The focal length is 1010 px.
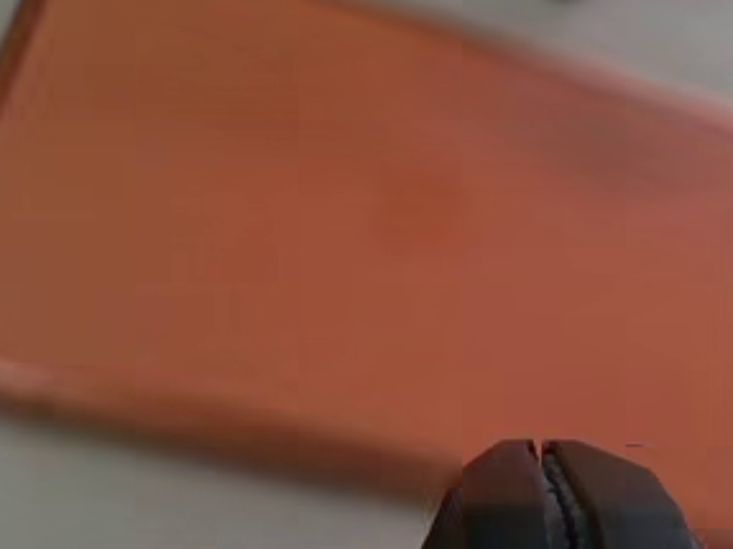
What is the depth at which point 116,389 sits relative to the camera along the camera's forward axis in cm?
12.3

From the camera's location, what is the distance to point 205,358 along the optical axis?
127 millimetres

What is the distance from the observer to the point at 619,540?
0.07m

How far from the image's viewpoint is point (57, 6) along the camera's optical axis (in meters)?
0.15

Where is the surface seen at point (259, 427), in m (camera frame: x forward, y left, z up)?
(0.125, 0.013, -0.019)

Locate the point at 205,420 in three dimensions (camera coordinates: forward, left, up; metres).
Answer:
(0.125, 0.020, -0.018)

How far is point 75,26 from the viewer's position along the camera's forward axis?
0.15 m

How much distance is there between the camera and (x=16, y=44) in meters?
0.15

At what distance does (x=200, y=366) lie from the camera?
0.13 m

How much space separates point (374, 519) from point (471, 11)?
9.6 centimetres

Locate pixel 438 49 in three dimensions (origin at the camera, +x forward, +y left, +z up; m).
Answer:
(0.164, -0.012, 0.035)

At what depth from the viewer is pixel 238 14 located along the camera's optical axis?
157 millimetres

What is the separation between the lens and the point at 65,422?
124 mm
